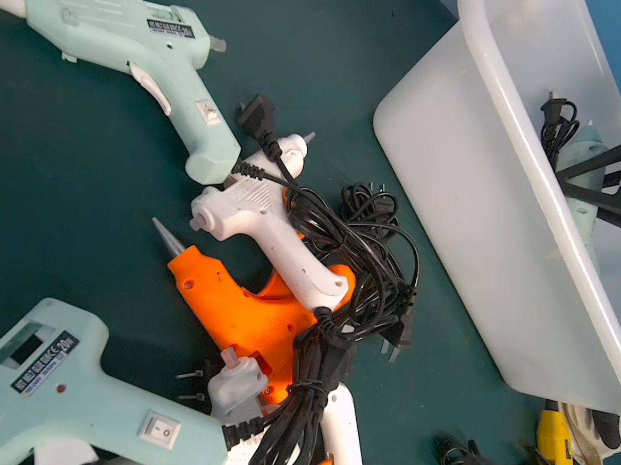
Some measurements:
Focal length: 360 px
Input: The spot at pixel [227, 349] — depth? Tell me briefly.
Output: I'd say 7.3 inches.
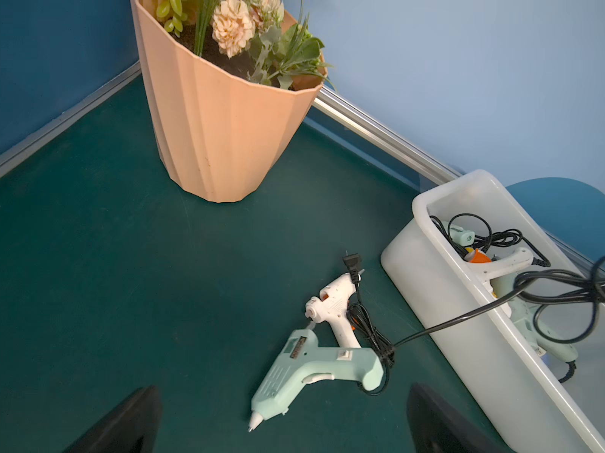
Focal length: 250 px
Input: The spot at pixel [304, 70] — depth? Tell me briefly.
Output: I'd say 10.2 inches.
